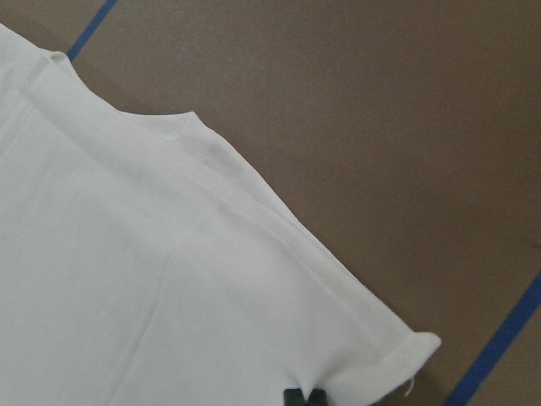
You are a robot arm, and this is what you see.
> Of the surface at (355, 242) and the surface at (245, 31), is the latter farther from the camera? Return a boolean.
True
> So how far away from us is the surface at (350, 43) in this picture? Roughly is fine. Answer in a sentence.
I'd say 289 millimetres.
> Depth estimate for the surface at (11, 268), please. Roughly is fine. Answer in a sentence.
The camera is 317 millimetres from the surface at (11, 268).
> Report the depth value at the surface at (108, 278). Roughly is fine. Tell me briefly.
Estimated at 289 millimetres.
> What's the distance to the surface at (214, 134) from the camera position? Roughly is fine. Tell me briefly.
293 millimetres from the camera.
